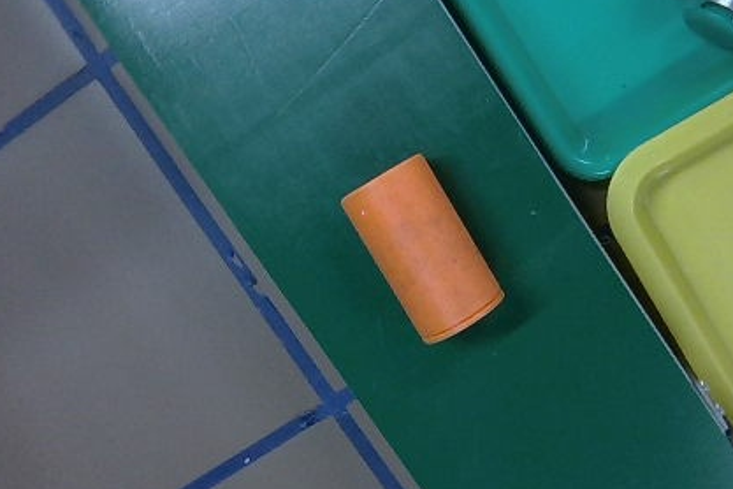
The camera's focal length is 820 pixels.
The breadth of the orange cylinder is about 44 mm.
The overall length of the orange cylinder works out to 81 mm.
